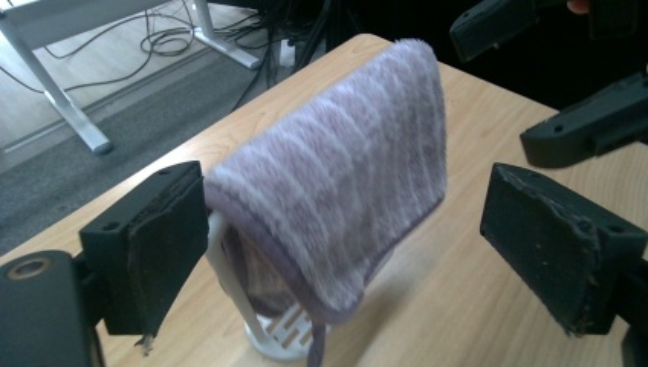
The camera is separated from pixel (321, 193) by 14 cm.
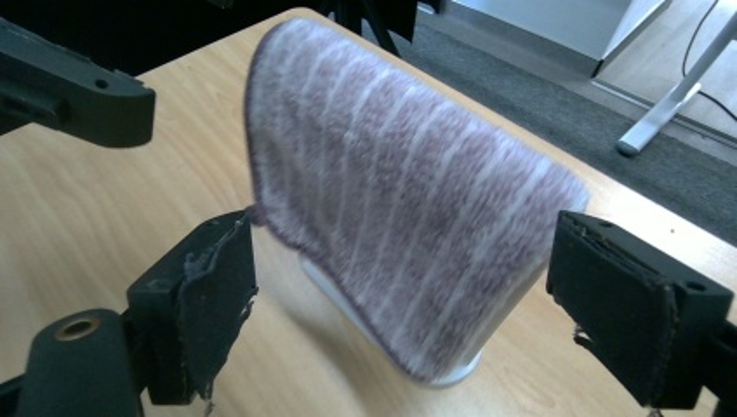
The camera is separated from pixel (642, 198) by 35 cm.
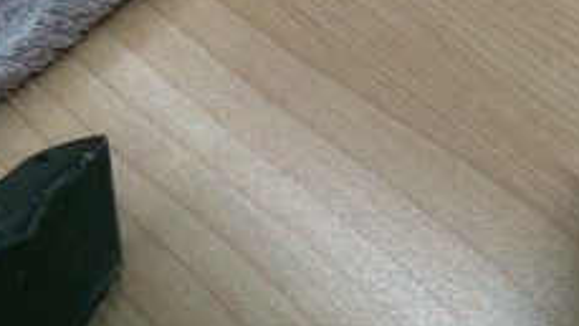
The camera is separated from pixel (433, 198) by 10 cm.
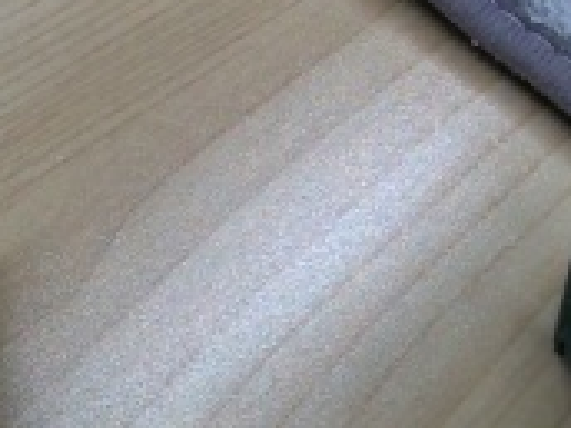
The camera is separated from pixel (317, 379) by 10 cm.
